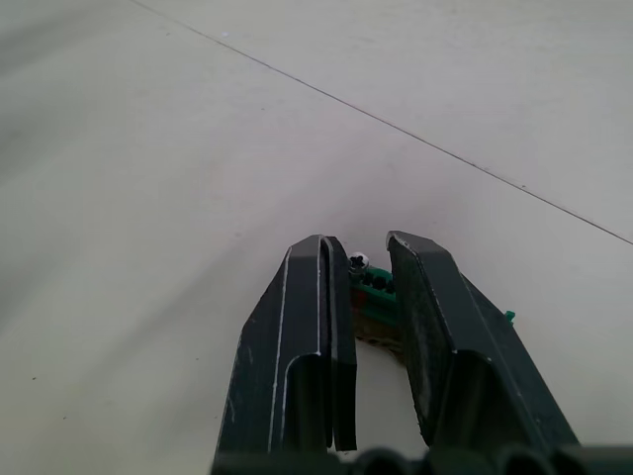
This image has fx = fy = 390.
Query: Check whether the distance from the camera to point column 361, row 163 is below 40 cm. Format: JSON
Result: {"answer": true}
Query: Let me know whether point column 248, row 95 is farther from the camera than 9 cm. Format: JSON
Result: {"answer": true}
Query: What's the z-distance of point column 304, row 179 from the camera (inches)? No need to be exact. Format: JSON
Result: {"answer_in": 6}
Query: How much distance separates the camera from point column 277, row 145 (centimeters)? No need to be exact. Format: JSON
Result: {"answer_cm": 18}
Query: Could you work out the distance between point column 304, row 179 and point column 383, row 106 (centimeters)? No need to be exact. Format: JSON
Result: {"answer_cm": 7}
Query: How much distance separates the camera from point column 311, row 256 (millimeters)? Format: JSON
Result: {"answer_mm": 78}
